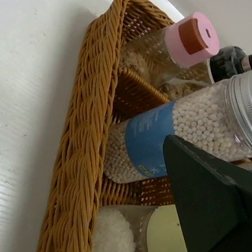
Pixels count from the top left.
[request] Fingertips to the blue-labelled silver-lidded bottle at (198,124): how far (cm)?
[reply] ~10.5 centimeters.
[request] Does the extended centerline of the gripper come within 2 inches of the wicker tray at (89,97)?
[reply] No.
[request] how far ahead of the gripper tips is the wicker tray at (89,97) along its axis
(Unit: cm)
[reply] ~9.7 centimeters.
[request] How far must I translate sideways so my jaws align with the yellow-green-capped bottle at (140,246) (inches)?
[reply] Right 1.6 inches.
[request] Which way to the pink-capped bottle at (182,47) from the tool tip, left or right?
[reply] Right.
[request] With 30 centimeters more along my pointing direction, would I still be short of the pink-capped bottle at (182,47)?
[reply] No.
